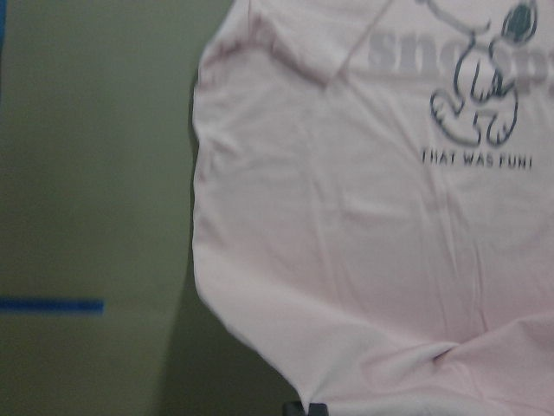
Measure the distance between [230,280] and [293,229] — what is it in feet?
0.24

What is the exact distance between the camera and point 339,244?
36.1cm

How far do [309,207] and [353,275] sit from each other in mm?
72

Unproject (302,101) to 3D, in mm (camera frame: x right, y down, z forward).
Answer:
(23, -101, 375)

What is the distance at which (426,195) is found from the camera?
1.239 feet

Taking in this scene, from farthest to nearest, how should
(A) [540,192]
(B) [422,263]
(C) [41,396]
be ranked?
1. (A) [540,192]
2. (B) [422,263]
3. (C) [41,396]

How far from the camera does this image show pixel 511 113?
395mm

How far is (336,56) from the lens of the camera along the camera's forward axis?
1.240ft

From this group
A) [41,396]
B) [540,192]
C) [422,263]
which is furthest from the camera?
[540,192]

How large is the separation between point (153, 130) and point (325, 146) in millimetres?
153

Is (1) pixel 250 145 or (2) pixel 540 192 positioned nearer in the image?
(1) pixel 250 145

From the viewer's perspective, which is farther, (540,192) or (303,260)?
(540,192)

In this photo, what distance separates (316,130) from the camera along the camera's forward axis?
14.59 inches

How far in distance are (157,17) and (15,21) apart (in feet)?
0.41

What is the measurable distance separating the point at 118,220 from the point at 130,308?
73mm

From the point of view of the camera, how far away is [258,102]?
0.37 metres

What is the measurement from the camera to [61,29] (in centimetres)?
35.8

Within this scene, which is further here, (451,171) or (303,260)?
(451,171)

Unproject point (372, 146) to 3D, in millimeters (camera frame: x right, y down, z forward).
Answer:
(89, -59, 376)

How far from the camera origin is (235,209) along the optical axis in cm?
35.2

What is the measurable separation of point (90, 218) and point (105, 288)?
59mm

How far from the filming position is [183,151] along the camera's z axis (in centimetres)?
35.4

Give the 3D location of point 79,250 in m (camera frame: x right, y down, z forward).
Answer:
(-0.164, 0.033, 0.333)
